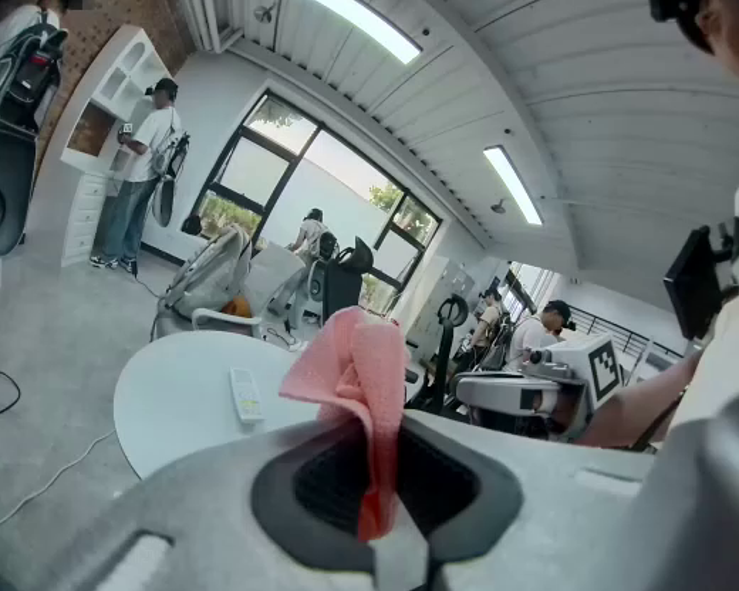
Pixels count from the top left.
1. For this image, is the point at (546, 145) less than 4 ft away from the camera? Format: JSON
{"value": false}
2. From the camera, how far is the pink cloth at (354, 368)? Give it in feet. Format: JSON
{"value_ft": 0.3}
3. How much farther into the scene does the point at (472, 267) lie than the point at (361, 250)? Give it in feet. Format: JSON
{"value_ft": 10.7}
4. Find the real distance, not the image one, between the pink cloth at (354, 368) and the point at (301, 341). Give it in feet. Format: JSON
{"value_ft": 8.0}
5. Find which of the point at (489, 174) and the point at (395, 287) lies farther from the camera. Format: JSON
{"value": "point at (395, 287)"}
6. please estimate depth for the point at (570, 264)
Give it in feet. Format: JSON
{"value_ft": 9.2}
